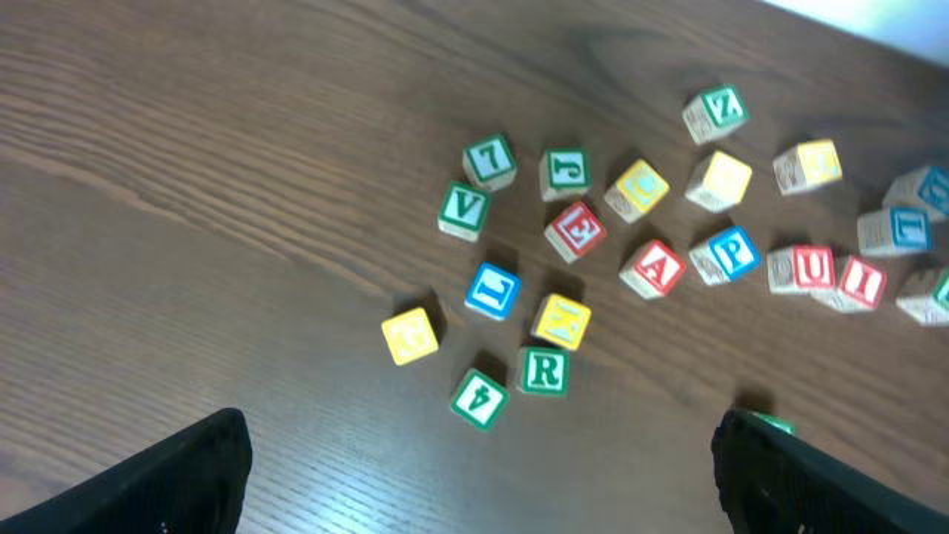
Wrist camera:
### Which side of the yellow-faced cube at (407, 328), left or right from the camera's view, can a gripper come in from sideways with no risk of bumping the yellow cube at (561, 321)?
left

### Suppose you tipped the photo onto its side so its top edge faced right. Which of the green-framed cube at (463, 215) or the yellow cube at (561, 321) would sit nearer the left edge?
the yellow cube

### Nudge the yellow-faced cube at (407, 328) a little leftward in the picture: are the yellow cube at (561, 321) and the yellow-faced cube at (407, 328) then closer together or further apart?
further apart

